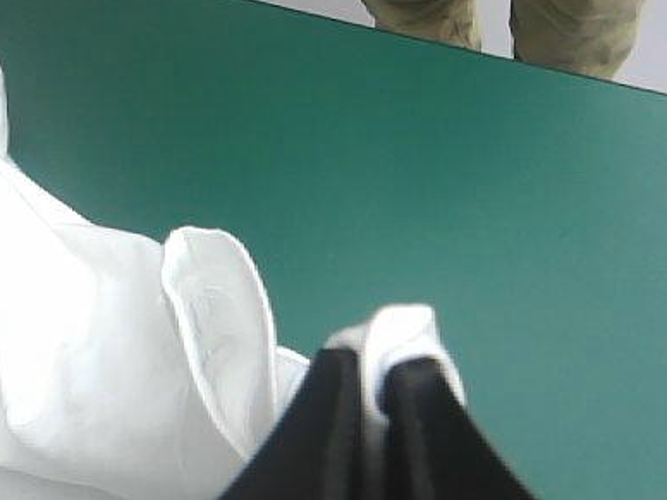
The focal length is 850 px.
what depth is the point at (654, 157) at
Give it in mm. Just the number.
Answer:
541
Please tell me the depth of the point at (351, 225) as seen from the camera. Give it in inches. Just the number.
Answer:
20.2
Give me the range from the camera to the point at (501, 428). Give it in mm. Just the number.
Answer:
444
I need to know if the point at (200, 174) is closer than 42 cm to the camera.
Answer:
nope
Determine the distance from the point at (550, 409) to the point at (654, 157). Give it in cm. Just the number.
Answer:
19.4
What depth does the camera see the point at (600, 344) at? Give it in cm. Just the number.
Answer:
47.0
